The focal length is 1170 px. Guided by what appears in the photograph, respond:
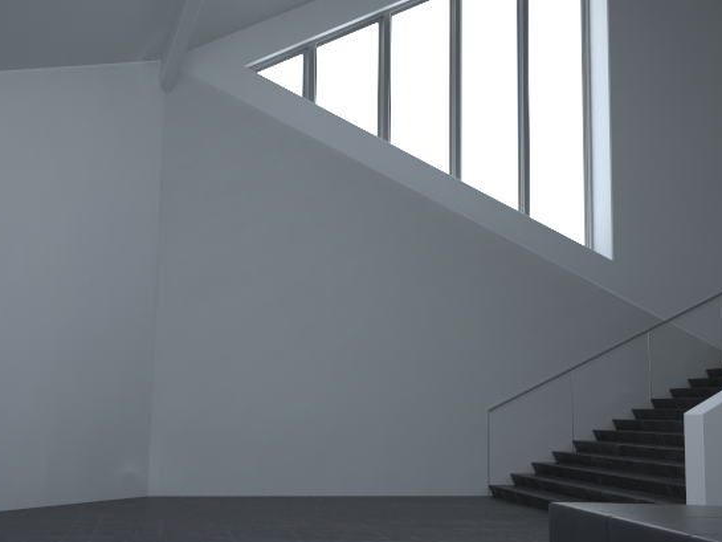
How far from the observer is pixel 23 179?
1329 centimetres

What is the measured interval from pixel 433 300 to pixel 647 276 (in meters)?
3.99

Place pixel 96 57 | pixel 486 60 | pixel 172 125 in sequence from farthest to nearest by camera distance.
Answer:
pixel 486 60 > pixel 172 125 > pixel 96 57

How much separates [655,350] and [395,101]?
583 cm

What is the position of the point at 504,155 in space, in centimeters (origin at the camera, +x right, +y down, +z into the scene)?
(232, -189, 1938)

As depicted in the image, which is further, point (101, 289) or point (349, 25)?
point (349, 25)

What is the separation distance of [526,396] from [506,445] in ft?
2.71

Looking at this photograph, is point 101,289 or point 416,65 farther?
point 416,65

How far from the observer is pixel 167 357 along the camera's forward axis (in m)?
15.9

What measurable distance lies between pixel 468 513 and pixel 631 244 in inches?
265

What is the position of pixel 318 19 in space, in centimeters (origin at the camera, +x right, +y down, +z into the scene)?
(-63, -377, 1746)

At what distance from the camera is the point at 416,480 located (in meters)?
17.4

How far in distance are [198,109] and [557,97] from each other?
6.61 m

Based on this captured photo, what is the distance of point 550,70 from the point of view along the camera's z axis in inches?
786

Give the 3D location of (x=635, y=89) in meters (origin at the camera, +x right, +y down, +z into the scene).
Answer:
(4.55, -3.03, 19.90)

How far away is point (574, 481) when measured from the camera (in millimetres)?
16382

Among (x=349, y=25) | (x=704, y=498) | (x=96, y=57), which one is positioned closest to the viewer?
(x=704, y=498)

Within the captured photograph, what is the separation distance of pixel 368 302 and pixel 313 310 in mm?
904

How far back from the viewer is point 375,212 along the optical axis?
1756 cm

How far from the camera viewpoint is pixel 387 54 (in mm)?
18482

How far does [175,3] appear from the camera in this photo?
15.3 metres

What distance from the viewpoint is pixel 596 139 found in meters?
19.9

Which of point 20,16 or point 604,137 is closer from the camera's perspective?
point 20,16
